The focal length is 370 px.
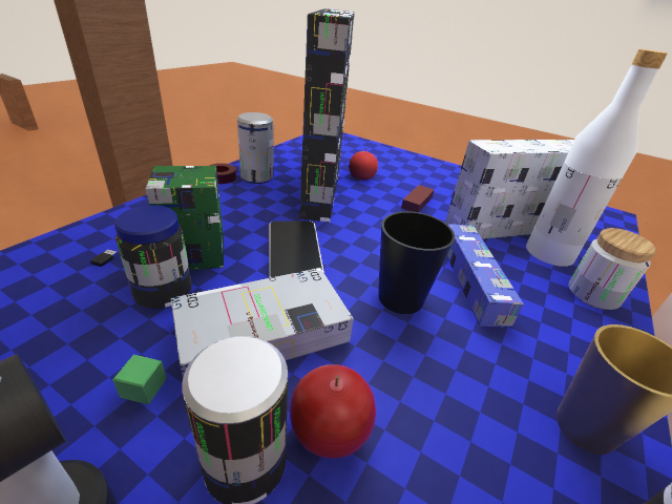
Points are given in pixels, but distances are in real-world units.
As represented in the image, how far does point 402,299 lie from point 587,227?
323 millimetres

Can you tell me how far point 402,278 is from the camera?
0.43 m

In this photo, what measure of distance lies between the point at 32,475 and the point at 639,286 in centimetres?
73.1

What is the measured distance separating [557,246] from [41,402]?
63.4 cm

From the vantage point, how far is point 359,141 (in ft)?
3.31

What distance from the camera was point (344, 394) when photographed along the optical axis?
0.969ft

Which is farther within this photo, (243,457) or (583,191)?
(583,191)

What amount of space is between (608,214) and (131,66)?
59.15 inches

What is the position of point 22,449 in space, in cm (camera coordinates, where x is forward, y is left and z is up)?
(18.0, 15.1, -9.5)

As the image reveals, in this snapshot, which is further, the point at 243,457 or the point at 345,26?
the point at 345,26

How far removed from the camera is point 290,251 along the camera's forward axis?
548 mm

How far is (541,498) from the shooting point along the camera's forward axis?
30.8 cm

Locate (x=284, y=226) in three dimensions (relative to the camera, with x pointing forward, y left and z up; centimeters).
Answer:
(60.4, 8.4, 4.2)

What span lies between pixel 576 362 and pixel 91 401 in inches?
20.12

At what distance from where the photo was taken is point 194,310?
0.39 meters

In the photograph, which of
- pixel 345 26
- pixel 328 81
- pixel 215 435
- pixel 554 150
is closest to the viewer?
pixel 215 435

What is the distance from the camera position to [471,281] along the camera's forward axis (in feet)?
1.62

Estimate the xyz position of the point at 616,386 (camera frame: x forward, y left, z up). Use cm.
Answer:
(29.5, -22.2, -10.7)

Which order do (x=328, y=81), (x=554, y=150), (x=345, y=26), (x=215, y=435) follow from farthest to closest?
(x=554, y=150) → (x=328, y=81) → (x=345, y=26) → (x=215, y=435)

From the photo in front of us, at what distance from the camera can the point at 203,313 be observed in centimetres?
39.2

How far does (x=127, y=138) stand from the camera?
139.2 cm

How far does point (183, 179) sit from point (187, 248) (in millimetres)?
89

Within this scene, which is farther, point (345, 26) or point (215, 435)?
point (345, 26)
